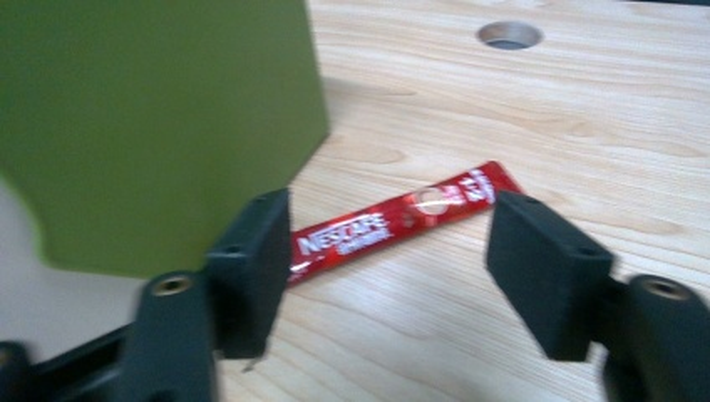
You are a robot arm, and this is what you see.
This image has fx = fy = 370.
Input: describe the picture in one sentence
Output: A red Nescafe stick packet lies on a light wood-grain table between two black gripper fingers, with a large green panel-like object at the left and a round hole in the table behind.
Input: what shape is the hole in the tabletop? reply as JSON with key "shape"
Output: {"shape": "round"}
Input: Can you see whether the green box seen at (158, 126) or the sachet seen at (401, 220) is farther from the camera?
Output: the sachet
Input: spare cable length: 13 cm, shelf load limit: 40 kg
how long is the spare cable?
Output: The spare cable is 13 cm long.
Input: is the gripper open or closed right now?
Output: The gripper is open.
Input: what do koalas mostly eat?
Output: Koalas mostly eat eucalyptus leaves.
